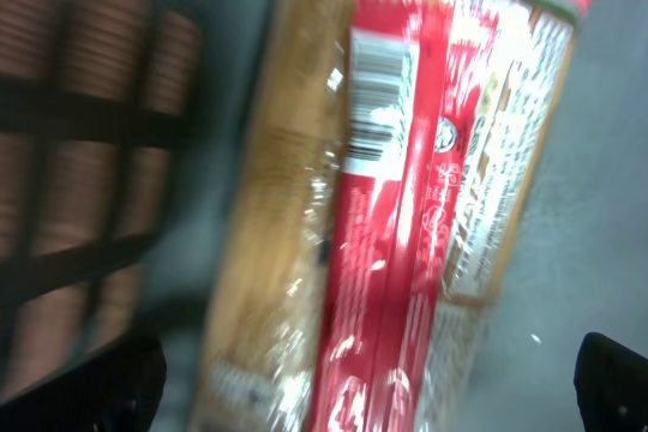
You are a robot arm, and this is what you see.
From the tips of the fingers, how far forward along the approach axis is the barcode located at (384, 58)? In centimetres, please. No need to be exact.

Approx. 3 cm.

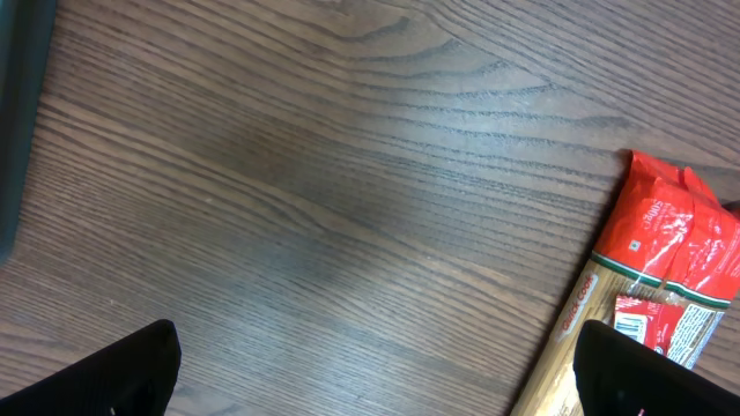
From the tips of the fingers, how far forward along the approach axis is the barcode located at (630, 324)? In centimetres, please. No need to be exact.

Approx. 9 cm.

